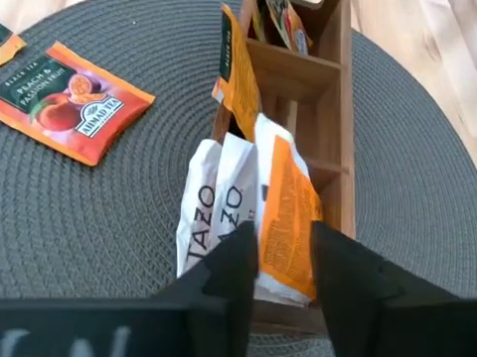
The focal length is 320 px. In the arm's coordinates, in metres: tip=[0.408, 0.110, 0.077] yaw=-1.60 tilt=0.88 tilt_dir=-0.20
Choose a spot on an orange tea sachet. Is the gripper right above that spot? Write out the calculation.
Orange tea sachet: pixel (61, 100)
Where the gripper would land: (244, 286)
Offset right in the picture ~ -0.118 m
Offset up in the picture ~ 0.102 m
Picture right, in the arm's axes = (cos(yaw), sin(yaw)) = (cos(-1.60), sin(-1.60)) = (-0.029, -1.000)
Picture up, in the arm's axes = (-sin(yaw), cos(yaw)) = (1.000, -0.029)
Move = offset right * picture right + offset up * picture up = -0.118 * (-0.029, -1.000) + 0.102 * (1.000, -0.029) = (0.105, 0.115) m
Target = tip + move = (0.408, 0.110) + (0.105, 0.115) = (0.513, 0.225) m
Length of the move = sqrt(0.105**2 + 0.115**2) = 0.156 m
Lined up (within 0.02 m)? 0.156 >= 0.02, so no
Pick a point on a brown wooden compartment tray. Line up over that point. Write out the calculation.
Brown wooden compartment tray: pixel (304, 82)
Where the gripper would land: (244, 286)
Offset right in the picture ~ 0.034 m
Offset up in the picture ~ 0.133 m
Picture right, in the arm's axes = (cos(yaw), sin(yaw)) = (cos(-1.60), sin(-1.60)) = (-0.029, -1.000)
Picture up, in the arm's axes = (-sin(yaw), cos(yaw)) = (1.000, -0.029)
Move = offset right * picture right + offset up * picture up = 0.034 * (-0.029, -1.000) + 0.133 * (1.000, -0.029) = (0.132, -0.038) m
Target = tip + move = (0.408, 0.110) + (0.132, -0.038) = (0.540, 0.072) m
Length of the move = sqrt(0.132**2 + (-0.038)**2) = 0.137 m
Already lined up (within 0.02 m)? 0.137 >= 0.02, so no
